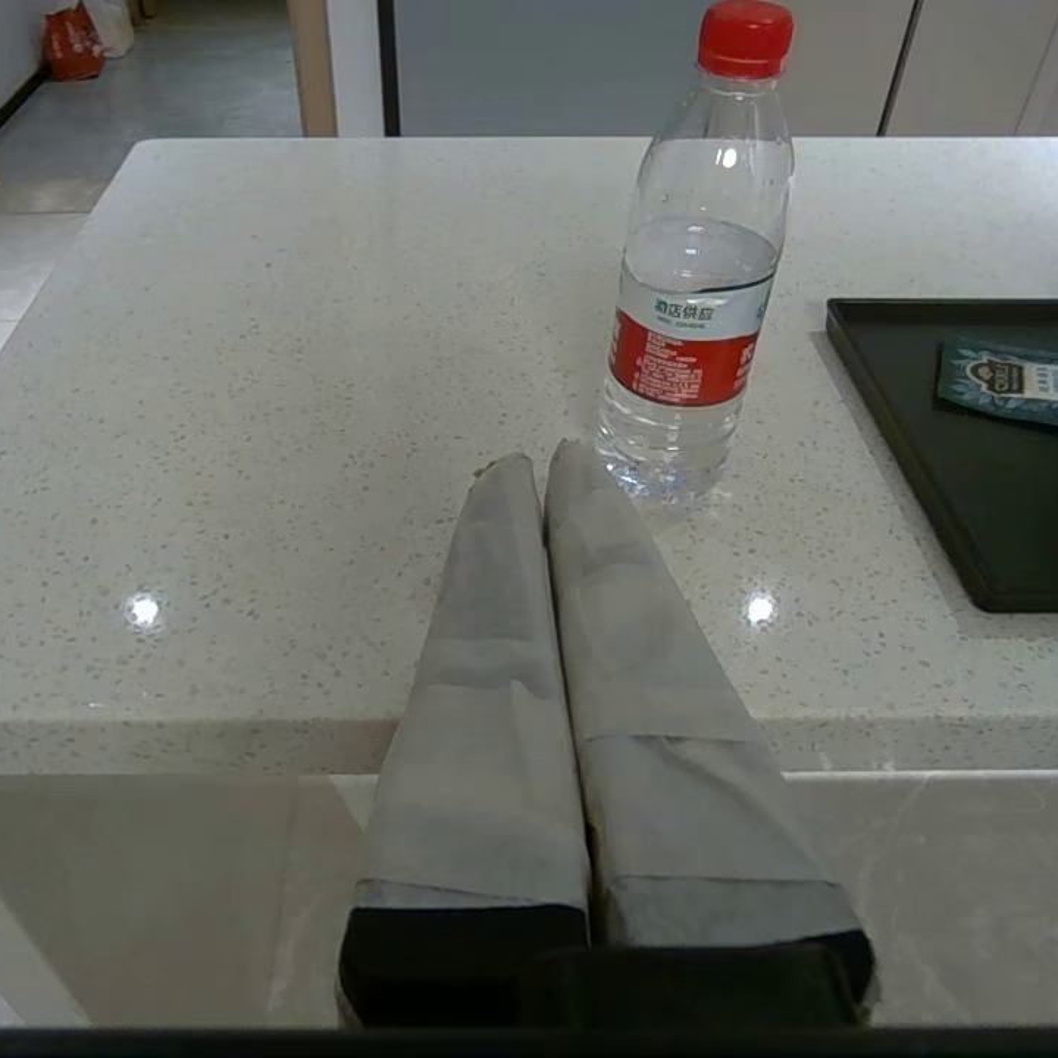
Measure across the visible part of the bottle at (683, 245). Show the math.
Physical span ≈ 6.1 cm
Opposite edges: (627, 234), (776, 263)
Span in pixels = √((776 − 627)² + (263 − 234)²) = 152 px
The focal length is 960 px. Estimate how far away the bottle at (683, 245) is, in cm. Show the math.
Depth = focal length × physical span / span in pixels = 960 × 6.1 / 152 = 38.5 cm
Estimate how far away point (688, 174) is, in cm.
36.6
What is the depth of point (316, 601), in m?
0.417
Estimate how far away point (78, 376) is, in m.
0.539
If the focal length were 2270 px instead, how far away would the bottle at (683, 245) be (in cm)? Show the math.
Depth = focal length × physical span / span in pixels = 2270 × 6.1 / 152 = 91.1 cm
